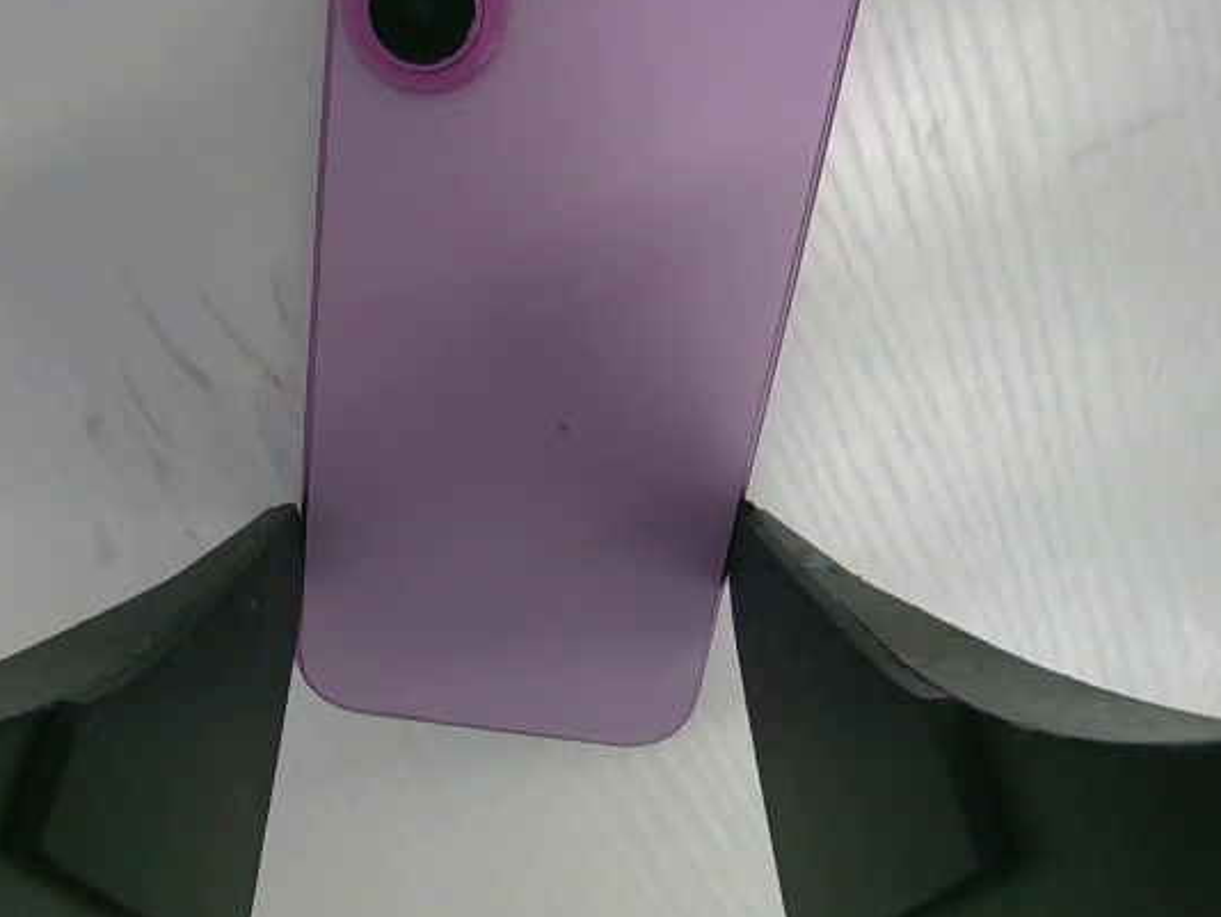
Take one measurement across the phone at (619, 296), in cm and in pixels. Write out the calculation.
Physical size ~ 6.7 cm
Opposite edges: (316, 279), (788, 306)
Size in pixels = sqrt((788 - 316)**2 + (306 - 279)**2) = 473 px
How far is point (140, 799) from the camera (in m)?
0.08
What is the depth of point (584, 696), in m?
0.15
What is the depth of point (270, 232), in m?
0.13
